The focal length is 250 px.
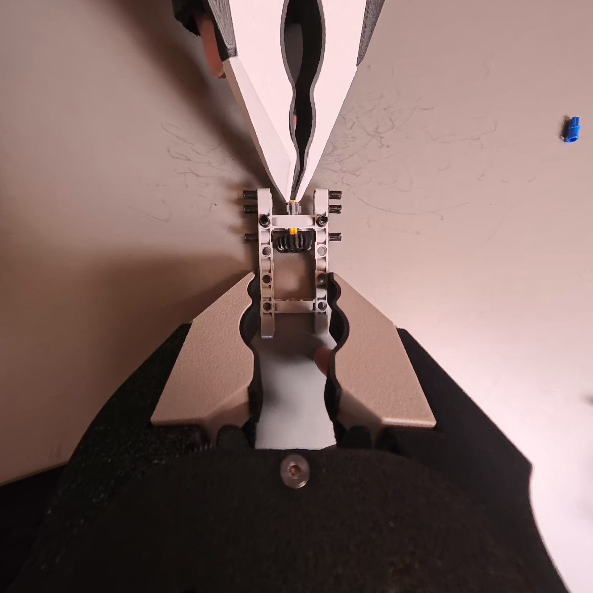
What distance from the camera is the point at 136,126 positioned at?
0.517 feet

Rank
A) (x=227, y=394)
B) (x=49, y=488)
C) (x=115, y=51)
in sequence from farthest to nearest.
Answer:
1. (x=115, y=51)
2. (x=49, y=488)
3. (x=227, y=394)

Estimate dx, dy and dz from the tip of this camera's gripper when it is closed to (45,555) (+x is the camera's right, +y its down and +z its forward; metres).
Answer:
(-0.043, 0.058, -0.110)

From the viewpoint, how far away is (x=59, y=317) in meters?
0.15

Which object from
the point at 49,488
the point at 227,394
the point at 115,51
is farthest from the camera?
the point at 115,51

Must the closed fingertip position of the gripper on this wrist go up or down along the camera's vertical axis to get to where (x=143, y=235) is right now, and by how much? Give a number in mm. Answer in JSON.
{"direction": "up", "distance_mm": 24}

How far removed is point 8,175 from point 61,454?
0.572 ft

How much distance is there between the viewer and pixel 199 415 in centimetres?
6.3

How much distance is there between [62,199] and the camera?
15.5 cm

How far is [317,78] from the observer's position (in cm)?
10.8

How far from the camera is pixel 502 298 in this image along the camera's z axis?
158mm

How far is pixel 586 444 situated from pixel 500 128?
0.680ft

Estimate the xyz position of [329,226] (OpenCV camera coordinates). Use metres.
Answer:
(0.021, -0.044, 0.158)

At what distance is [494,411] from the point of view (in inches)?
6.11

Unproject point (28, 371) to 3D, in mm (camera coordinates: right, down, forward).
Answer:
(-162, 46, 151)

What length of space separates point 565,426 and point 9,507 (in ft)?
1.07

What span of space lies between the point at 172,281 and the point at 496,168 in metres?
0.22

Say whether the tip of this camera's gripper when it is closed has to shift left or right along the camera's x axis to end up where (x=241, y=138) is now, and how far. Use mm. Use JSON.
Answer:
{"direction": "left", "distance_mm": 35}

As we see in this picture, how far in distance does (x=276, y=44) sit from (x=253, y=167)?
0.07m

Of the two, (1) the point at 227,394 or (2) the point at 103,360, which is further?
(2) the point at 103,360

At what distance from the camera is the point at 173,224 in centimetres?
15.6

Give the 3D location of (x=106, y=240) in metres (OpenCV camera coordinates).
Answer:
(-0.119, -0.035, 0.155)

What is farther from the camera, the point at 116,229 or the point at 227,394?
the point at 116,229

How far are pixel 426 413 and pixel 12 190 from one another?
24.8 cm

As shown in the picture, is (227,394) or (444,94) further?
(444,94)

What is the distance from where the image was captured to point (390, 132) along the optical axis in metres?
0.16

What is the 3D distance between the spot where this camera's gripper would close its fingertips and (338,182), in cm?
6.5
